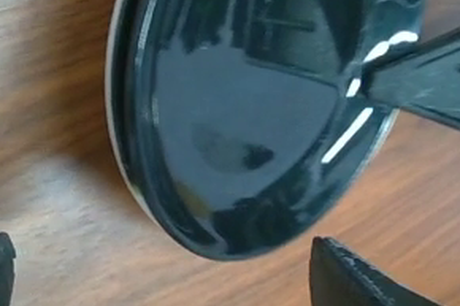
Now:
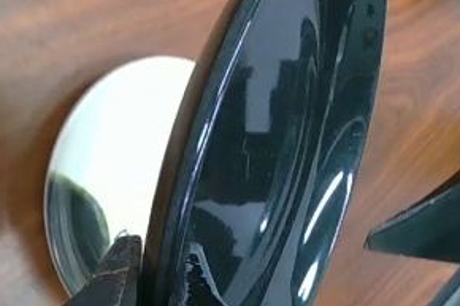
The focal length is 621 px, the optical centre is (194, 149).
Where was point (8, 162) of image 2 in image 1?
out of view
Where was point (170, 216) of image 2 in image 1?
moved
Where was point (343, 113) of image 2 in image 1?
moved
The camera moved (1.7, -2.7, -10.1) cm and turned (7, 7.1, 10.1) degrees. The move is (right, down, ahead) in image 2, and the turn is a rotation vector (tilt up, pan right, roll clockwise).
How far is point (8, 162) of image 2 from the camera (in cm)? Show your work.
Match in image 1: out of view, so can't triangulate
Estimated depth ≈ 29.0 cm
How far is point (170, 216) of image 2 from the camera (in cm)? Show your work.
Match in image 1: it moved, so can't triangulate
Estimated depth ≈ 11.0 cm
